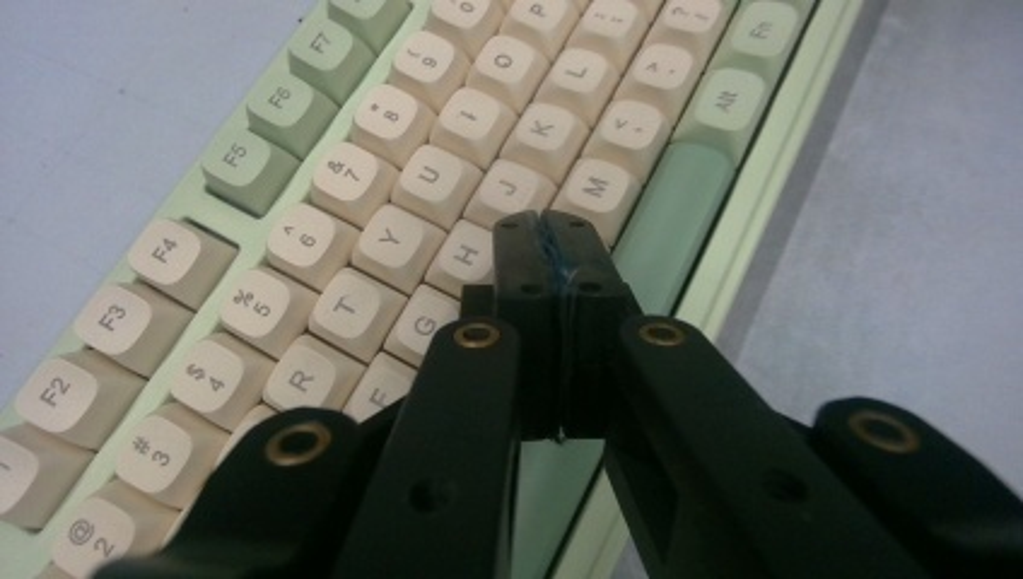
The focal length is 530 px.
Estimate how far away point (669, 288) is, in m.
0.12
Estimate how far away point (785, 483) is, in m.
0.05
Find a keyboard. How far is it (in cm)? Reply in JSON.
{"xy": [437, 114], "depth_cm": 13.8}
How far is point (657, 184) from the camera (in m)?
0.12
